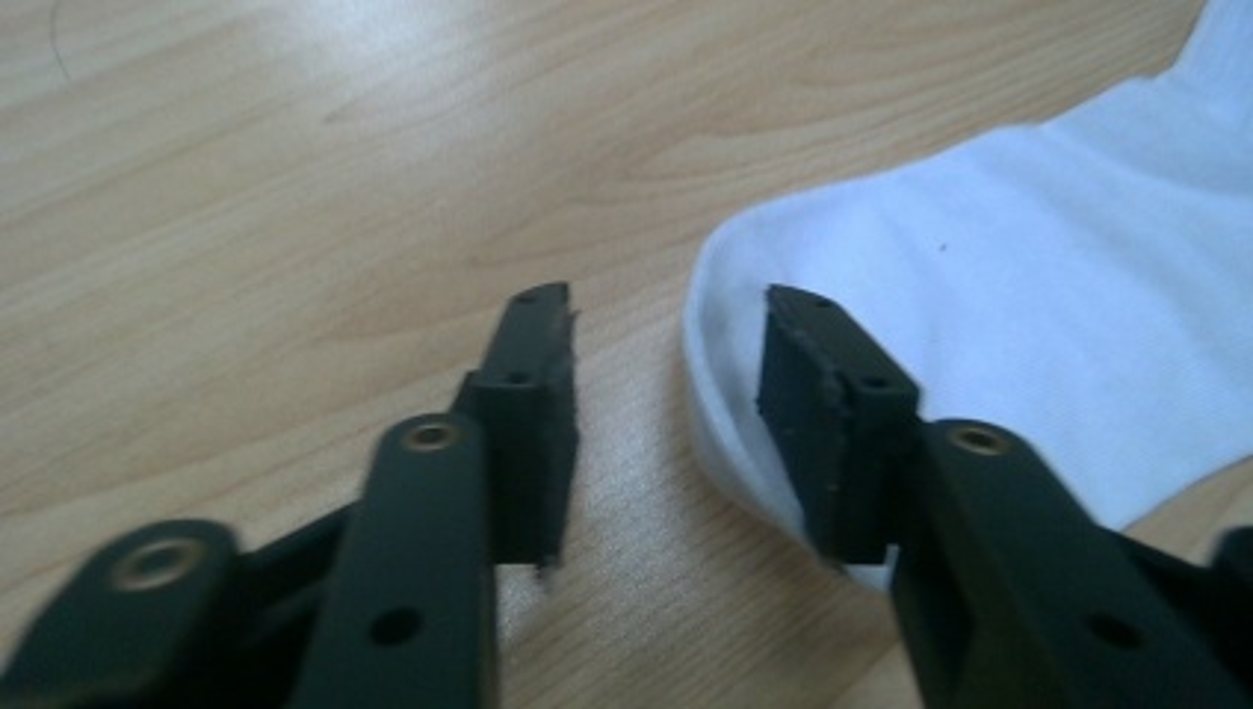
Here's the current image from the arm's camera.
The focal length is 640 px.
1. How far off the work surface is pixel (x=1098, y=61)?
around 0.0 centimetres
